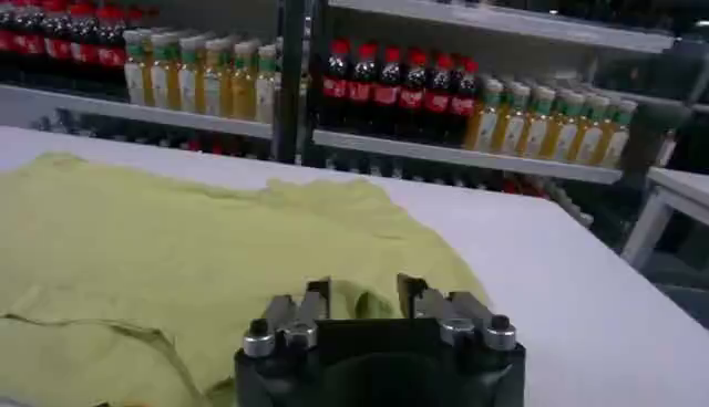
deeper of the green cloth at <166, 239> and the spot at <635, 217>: The spot at <635, 217>
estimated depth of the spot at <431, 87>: 99.7 centimetres
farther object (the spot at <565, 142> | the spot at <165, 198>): The spot at <565, 142>
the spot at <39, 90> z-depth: 100.9 centimetres
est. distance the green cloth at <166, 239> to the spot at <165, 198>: 8.8 centimetres
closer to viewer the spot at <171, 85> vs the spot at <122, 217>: The spot at <122, 217>
